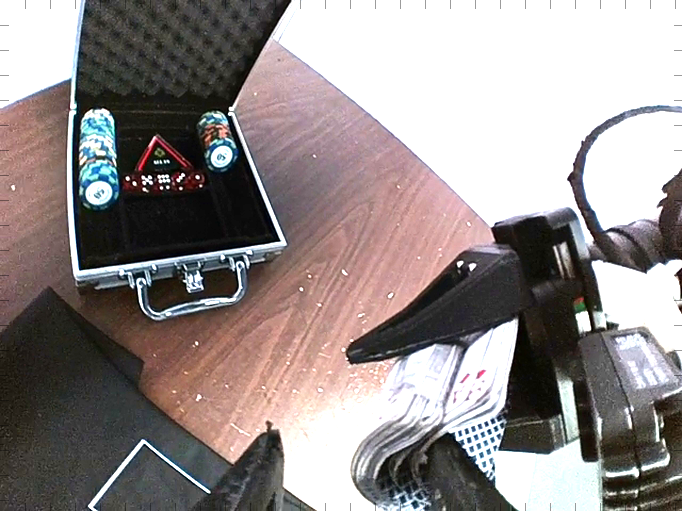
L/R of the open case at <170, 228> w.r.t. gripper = Left.
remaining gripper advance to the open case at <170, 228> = 24 cm.
